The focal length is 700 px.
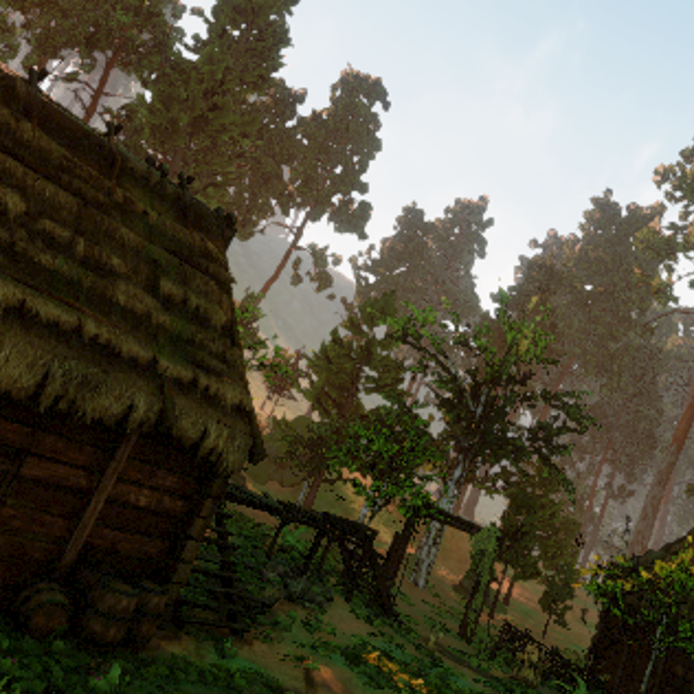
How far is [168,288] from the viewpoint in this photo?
1334 centimetres

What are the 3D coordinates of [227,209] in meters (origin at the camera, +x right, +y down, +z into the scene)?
(-9.03, -10.86, 54.40)

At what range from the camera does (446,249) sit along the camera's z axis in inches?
2840

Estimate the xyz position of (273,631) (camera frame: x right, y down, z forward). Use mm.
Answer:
(-1432, 5760, 15358)

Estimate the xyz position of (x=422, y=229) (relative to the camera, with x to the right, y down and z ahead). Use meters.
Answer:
(7.62, -11.84, 67.88)

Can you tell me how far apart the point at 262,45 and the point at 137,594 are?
47957 millimetres

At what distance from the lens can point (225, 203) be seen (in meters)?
52.9

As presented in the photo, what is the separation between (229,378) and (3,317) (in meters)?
4.44

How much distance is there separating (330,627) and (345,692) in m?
3.46

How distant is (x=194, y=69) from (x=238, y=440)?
4300 cm

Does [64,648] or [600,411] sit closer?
[64,648]

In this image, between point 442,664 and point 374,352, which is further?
point 374,352

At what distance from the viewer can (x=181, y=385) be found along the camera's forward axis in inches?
491

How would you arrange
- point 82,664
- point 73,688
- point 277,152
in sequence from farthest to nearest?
point 277,152 → point 82,664 → point 73,688

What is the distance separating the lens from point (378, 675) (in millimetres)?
14505

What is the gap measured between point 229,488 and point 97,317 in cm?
766

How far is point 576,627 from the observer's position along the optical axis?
150 ft

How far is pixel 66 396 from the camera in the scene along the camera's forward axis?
10.6 metres

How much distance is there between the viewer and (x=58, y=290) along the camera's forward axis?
444 inches

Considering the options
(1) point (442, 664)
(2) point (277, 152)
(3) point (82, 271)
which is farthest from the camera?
(2) point (277, 152)

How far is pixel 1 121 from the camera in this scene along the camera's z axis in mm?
11908

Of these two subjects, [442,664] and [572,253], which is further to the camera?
[572,253]

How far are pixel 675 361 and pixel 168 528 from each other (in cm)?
7258
